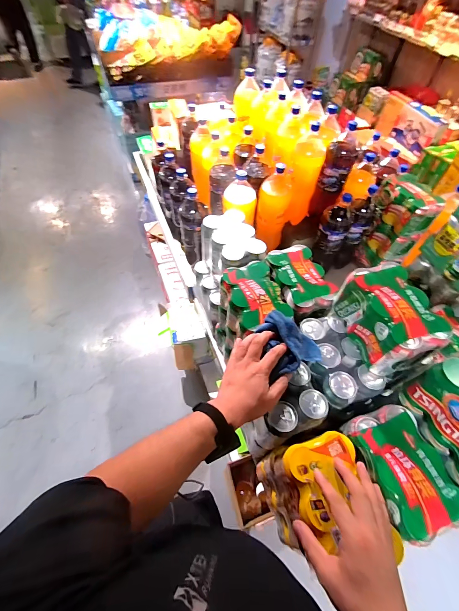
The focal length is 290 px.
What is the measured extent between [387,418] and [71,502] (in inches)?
20.46

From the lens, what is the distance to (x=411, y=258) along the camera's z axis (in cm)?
111.8

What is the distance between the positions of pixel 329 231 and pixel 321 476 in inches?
31.34

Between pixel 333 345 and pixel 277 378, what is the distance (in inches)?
6.34

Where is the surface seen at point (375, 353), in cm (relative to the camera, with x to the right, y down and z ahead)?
(27.9, 9.3, 55.5)

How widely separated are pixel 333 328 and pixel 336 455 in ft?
0.88

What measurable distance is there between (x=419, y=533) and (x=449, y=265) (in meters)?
0.86

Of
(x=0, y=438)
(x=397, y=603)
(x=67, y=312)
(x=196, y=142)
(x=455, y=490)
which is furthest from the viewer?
(x=67, y=312)

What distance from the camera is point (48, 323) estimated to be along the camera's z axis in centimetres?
223.9

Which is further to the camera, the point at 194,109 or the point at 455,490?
the point at 194,109

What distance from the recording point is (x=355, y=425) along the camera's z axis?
1.731 ft

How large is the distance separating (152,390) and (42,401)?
649 mm

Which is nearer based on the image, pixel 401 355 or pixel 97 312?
pixel 401 355

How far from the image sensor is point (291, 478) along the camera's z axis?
1.579 ft

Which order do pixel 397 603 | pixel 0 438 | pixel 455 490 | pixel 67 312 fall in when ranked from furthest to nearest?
pixel 67 312 > pixel 0 438 > pixel 455 490 > pixel 397 603

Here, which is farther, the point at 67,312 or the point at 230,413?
the point at 67,312

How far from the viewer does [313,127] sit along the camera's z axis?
89.9cm

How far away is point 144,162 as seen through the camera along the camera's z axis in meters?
1.58

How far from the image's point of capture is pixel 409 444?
51.3cm

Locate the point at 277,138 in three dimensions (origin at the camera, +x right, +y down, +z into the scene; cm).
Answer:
(16.9, -58.4, 101.4)

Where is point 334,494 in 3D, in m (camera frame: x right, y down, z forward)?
(0.157, 0.282, 0.432)

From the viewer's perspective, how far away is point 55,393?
69.31 inches

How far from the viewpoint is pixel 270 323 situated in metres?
0.60
